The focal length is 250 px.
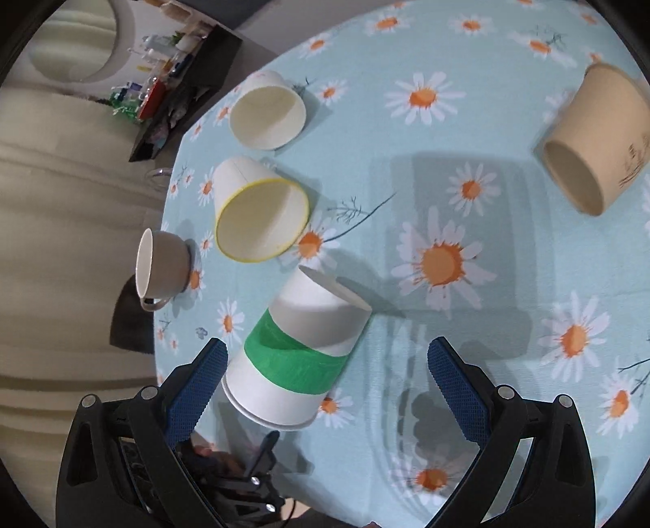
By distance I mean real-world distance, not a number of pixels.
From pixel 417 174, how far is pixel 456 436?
0.584 feet

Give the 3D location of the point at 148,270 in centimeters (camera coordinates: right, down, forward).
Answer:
(-26.3, 0.1, 30.6)

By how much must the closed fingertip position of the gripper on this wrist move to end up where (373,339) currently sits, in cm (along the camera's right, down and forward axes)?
(3.2, 1.0, 3.3)

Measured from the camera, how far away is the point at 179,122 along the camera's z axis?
70.7cm

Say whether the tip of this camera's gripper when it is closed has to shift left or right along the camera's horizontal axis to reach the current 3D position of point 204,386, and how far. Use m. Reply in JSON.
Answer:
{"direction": "left", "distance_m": 0.050}

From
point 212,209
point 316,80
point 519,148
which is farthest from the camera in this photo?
point 212,209

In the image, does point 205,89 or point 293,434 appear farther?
point 205,89

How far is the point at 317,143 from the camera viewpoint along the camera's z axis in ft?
0.690

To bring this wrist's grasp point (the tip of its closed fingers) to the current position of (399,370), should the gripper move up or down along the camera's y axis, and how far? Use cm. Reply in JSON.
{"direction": "down", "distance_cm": 2.9}

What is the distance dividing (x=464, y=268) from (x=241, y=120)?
0.733 feet

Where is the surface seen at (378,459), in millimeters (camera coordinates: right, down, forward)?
(41, 142, 145)

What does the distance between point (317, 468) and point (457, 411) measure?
16.9 centimetres

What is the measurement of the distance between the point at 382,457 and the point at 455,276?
141mm

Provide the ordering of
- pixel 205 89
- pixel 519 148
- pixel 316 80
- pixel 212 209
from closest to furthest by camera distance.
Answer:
pixel 519 148 → pixel 316 80 → pixel 212 209 → pixel 205 89

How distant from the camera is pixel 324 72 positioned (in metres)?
0.220

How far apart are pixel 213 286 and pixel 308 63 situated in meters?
0.309

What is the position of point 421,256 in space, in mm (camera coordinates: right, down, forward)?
(61, -9, 150)

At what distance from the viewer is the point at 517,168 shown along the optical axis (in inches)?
4.49

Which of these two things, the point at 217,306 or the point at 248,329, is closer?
the point at 248,329

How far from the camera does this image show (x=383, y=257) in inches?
6.48

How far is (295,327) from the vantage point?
0.131 metres

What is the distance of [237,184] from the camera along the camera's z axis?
0.525ft

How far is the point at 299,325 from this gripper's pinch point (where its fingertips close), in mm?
16

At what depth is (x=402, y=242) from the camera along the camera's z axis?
0.519ft

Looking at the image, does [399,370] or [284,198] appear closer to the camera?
[399,370]

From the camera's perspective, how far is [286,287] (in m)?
0.146

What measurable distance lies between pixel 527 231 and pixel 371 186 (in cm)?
11.3
